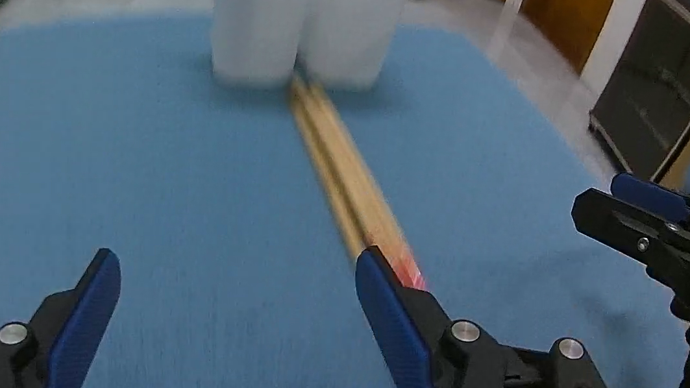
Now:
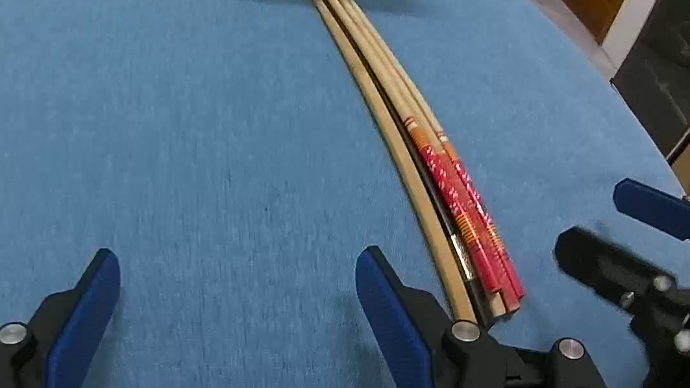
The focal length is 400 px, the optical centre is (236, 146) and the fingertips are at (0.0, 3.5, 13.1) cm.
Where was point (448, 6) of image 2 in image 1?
[420, 93]
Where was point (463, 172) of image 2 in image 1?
[421, 280]
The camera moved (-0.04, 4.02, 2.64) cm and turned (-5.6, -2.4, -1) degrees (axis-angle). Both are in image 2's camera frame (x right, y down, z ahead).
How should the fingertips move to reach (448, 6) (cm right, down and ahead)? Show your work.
Same point in image 1: (420, 93)
Lens distortion: too large to triangulate
Depth by eye ≈ 27.6 cm
Right of the camera ≈ 17.1 cm
Down from the camera ≈ -11.4 cm
From the fingertips = (right, down, depth) − fingertips = (17.1, -11.4, 27.6) − (0.0, 3.5, 13.1) = (17.1, -14.9, 14.5) cm
Between the fingers? no
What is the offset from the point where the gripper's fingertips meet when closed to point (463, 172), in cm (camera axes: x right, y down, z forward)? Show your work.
Same point in image 1: (421, 280)
Lens distortion: too large to triangulate
Depth by eye ≈ 15.3 cm
Right of the camera ≈ 9.8 cm
Down from the camera ≈ 1.1 cm
From the fingertips = (right, down, depth) − fingertips = (9.8, 1.1, 15.3) − (0.0, 3.5, 13.1) = (9.8, -2.4, 2.2) cm
Between the fingers? no
